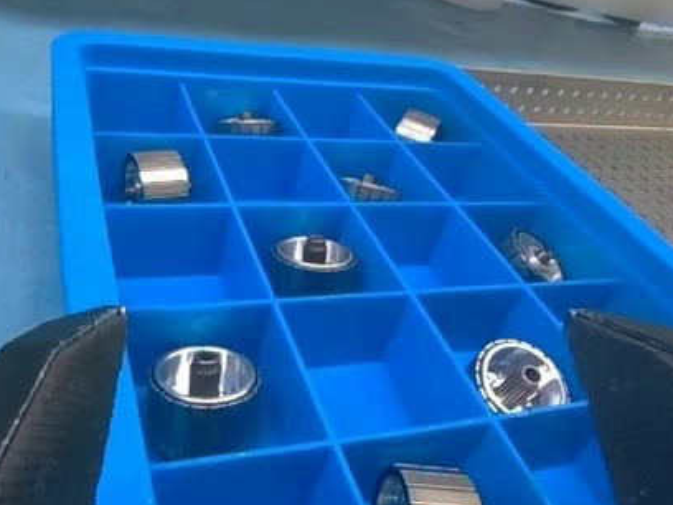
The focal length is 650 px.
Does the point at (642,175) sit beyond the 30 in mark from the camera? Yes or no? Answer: no
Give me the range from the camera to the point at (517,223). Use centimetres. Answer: roughly 31.9 cm
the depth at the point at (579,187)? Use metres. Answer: roughly 0.307 m
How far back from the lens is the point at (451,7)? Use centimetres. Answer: roughly 72.5 cm
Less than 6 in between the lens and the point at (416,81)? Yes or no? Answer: no
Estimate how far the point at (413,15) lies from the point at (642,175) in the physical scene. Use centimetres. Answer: roughly 29.6 cm
